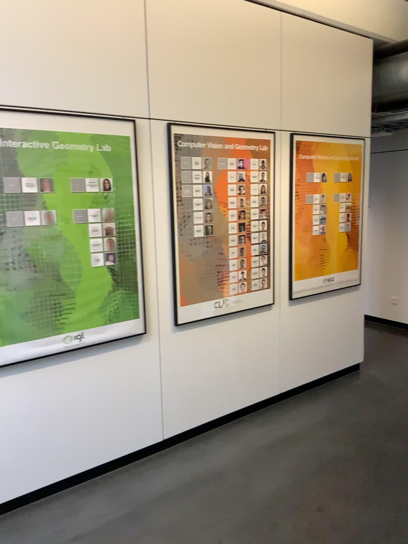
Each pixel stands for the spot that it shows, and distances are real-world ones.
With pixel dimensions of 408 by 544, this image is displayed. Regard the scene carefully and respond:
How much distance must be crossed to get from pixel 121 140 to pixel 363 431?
2555 millimetres

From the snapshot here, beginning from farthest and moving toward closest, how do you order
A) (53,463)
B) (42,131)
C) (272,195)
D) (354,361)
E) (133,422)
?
(354,361)
(272,195)
(133,422)
(53,463)
(42,131)

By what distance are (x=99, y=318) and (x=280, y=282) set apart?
154 centimetres

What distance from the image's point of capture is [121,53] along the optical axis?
2.56 m

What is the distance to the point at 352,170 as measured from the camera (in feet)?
12.8

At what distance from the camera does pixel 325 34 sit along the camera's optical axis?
3.56m

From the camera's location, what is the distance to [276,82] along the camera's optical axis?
3.31 meters

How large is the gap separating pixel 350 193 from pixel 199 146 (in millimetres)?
1625

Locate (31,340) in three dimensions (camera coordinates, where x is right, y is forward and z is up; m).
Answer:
(-0.92, 2.42, -0.40)

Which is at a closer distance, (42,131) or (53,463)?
(42,131)

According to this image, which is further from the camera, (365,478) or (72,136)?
(365,478)

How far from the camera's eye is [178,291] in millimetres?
2973

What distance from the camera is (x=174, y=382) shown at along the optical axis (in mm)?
3066

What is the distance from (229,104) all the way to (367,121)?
62.8 inches

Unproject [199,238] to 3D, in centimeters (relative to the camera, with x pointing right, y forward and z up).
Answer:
(-2, 302, 19)

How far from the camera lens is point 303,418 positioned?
341 cm

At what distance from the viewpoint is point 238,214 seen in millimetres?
3205

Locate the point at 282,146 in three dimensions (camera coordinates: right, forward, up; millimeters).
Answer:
(600, 3420, 901)

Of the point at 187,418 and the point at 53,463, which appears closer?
the point at 53,463

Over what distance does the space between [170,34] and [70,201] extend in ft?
4.00

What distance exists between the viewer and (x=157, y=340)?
9.64 feet

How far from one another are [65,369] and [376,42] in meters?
3.86

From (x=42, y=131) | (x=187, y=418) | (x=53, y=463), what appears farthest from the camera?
(x=187, y=418)
